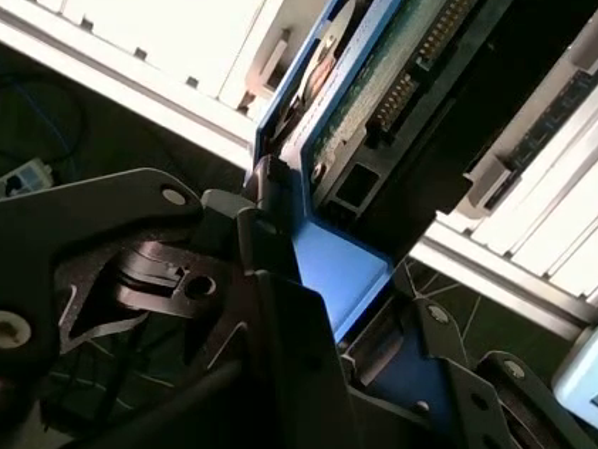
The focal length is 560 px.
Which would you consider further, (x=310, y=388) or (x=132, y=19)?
(x=132, y=19)

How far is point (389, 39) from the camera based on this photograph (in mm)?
139

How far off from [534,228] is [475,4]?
373mm

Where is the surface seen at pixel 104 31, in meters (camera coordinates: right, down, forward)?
(-0.133, -0.131, 0.385)

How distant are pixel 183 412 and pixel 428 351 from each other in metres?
0.055

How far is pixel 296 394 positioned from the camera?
0.244ft

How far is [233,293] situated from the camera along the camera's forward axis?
0.103m

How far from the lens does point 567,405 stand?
0.480 meters

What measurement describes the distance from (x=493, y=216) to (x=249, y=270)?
1.241ft

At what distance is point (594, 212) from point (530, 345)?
123.8 centimetres

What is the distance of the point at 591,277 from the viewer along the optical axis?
1.528ft

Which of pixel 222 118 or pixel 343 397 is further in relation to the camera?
pixel 222 118

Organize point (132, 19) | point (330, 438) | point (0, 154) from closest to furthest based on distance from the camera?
point (330, 438) → point (132, 19) → point (0, 154)

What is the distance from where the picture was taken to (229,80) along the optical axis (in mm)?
399

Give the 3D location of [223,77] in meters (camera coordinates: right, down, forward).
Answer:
(-0.053, -0.103, 0.399)

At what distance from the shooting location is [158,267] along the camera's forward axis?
0.348ft

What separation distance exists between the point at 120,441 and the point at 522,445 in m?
0.080

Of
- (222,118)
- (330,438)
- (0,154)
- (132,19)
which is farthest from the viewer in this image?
(0,154)

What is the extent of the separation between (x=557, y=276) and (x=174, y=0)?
0.362 m

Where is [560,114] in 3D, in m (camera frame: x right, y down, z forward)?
(0.172, -0.072, 0.381)

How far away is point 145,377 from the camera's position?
60.26 inches

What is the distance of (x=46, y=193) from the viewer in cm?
9.1

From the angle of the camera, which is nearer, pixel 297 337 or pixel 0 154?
pixel 297 337
